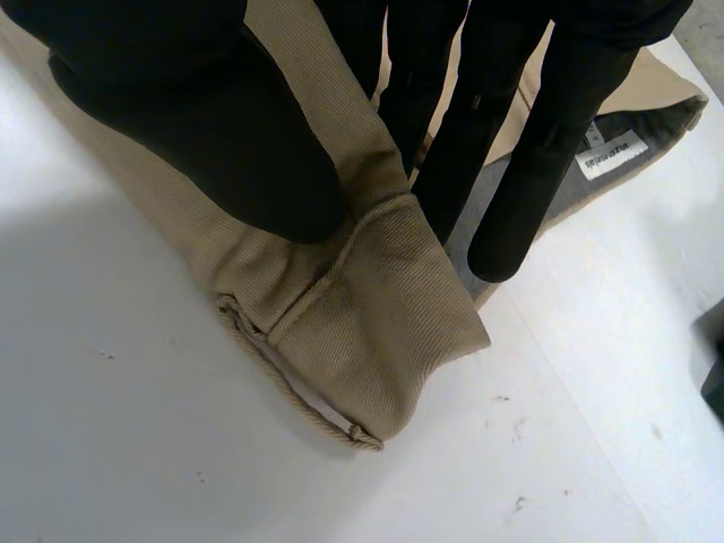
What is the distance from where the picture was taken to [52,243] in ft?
0.364

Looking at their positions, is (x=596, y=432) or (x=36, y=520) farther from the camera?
(x=596, y=432)

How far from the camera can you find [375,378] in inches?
4.78

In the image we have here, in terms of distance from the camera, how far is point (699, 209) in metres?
0.333

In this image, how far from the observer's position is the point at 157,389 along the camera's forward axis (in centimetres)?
11.1

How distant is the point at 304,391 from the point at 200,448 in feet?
0.102

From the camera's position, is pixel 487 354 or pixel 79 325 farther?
pixel 487 354

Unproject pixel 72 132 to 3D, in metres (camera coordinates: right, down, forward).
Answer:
(-0.079, -0.038, 0.123)

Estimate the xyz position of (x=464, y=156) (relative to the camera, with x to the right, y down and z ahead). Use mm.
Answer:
(33, -35, 138)

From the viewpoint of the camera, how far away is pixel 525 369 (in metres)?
0.175

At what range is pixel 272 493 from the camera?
0.376ft

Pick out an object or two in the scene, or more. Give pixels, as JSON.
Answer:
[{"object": "white label", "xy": [605, 153]}]

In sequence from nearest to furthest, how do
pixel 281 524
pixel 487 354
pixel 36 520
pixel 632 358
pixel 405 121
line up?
pixel 36 520, pixel 281 524, pixel 405 121, pixel 487 354, pixel 632 358

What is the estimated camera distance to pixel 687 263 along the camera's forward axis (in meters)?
0.286

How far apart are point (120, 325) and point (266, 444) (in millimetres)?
49

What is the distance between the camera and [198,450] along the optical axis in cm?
11.1

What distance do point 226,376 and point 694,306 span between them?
0.920ft

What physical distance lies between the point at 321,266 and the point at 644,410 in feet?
0.575
